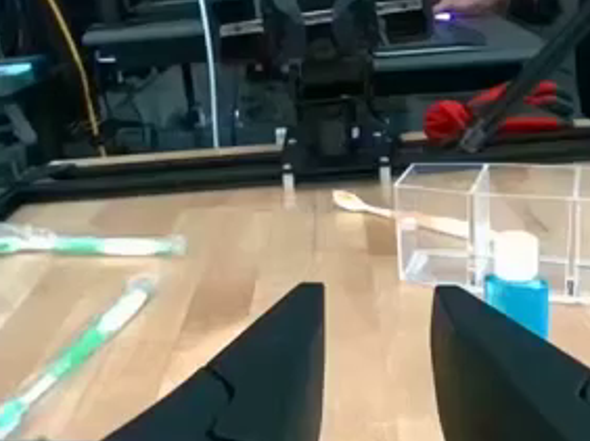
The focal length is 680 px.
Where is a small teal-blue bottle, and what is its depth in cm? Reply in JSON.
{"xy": [517, 291], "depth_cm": 36.5}
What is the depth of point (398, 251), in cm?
55.0
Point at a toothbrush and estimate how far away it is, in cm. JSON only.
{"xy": [1, 425], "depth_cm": 38.0}
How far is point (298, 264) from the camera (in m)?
0.568
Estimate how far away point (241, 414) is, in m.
0.064
